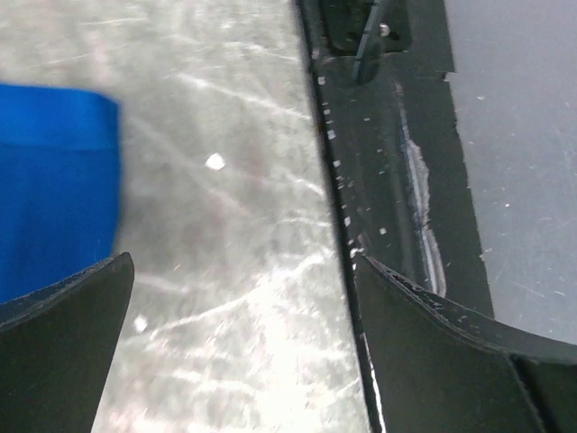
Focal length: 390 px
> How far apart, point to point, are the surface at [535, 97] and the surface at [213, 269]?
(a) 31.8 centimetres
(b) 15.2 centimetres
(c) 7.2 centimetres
a
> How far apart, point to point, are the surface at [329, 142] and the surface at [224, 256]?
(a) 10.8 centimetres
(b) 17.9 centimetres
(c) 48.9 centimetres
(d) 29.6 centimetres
a
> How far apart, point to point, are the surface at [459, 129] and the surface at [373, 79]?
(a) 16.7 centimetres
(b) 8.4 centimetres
b
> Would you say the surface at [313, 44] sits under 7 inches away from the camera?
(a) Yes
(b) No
b
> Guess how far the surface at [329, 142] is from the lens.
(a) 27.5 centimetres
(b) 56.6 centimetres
a
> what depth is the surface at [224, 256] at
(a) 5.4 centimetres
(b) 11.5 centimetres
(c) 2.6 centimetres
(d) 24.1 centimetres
d
